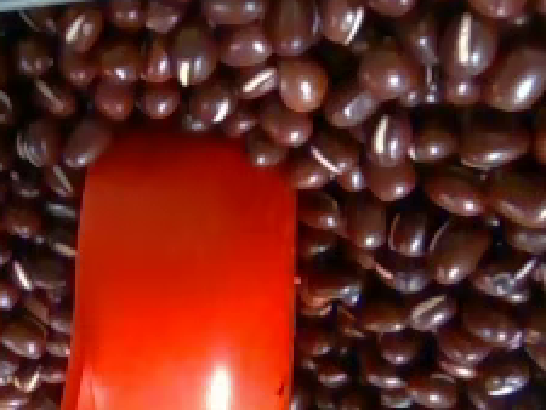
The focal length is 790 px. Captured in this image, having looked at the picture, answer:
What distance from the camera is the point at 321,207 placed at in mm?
108

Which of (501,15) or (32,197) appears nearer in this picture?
(501,15)

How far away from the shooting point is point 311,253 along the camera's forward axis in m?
0.113

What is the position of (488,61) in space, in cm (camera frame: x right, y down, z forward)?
(2.2, -1.5, 9.0)

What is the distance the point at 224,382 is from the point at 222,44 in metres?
0.043

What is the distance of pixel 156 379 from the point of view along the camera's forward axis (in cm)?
10.2

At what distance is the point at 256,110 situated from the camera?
3.97 inches

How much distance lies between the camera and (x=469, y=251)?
0.105 metres

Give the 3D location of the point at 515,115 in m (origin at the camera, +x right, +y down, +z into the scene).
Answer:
(0.026, -0.010, 0.095)

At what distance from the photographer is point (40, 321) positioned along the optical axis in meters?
0.120

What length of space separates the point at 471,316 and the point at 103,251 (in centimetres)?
4.9

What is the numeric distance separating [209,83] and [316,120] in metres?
0.014

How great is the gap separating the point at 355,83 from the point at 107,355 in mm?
46

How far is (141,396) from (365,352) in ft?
0.121

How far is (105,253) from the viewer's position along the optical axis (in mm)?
101

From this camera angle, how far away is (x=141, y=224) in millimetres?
101

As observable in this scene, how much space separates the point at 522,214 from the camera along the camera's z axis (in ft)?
0.324

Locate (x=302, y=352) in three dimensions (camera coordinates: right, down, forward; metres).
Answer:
(0.004, 0.023, 0.126)

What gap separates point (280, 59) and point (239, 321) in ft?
0.109
